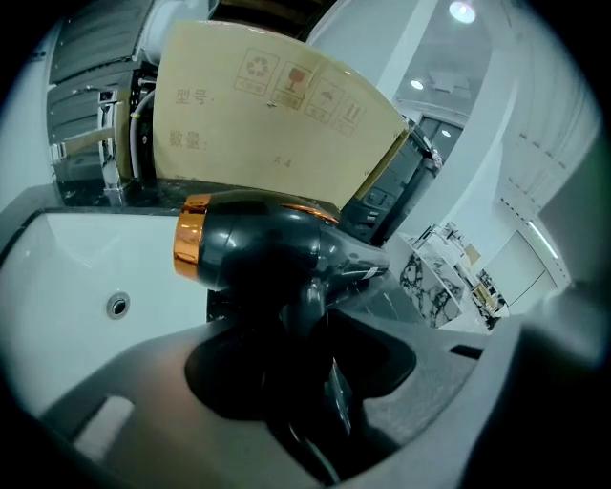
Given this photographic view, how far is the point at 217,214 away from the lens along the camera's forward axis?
0.233 feet

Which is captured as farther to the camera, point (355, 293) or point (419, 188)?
point (419, 188)

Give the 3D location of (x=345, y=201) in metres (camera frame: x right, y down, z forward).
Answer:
(0.124, -0.124, 0.425)

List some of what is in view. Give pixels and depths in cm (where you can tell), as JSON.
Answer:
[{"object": "basin", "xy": [68, 278]}, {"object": "hair dryer", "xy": [257, 253], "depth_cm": 7.5}]

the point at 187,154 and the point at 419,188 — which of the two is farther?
the point at 419,188

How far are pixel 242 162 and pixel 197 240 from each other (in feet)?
0.812

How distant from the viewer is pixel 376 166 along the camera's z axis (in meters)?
0.366

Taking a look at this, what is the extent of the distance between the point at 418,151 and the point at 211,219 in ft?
3.857

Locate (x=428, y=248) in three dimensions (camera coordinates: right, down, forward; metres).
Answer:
(0.706, 0.043, 0.676)

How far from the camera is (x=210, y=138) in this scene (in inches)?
7.65

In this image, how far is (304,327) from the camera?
7.6 centimetres

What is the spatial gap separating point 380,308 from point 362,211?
0.830 m

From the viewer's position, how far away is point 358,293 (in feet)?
0.588

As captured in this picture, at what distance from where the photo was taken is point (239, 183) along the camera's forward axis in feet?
0.925

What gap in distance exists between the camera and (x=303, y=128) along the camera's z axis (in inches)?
8.90

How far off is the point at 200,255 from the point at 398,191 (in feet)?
3.834

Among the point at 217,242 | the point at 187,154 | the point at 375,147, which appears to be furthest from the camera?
the point at 375,147

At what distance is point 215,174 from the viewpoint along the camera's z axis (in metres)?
0.249
